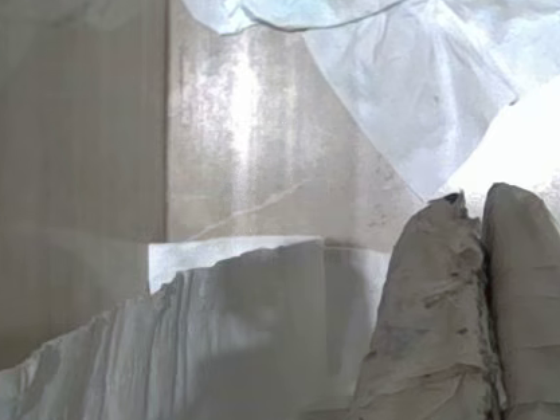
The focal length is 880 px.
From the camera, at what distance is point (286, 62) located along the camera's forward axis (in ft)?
1.975

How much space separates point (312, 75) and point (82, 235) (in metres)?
0.201

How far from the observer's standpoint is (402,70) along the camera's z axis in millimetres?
585

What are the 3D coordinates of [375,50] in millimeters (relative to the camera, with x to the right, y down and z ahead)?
(66, -106, 587)

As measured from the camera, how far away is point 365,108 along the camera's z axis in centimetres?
59.2

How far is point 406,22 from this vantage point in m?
0.581

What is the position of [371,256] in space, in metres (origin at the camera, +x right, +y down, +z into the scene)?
(0.064, 0.032, 0.594)

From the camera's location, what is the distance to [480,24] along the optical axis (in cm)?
57.6

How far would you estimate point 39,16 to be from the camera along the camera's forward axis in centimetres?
41.9

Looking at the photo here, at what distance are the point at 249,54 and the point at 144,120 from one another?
0.286 feet

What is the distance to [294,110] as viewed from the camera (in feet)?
1.976

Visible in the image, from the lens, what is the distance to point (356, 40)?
1.931ft

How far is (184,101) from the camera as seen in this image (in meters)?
0.614

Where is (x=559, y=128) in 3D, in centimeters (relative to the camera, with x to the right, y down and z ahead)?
(18.8, -5.5, 57.3)
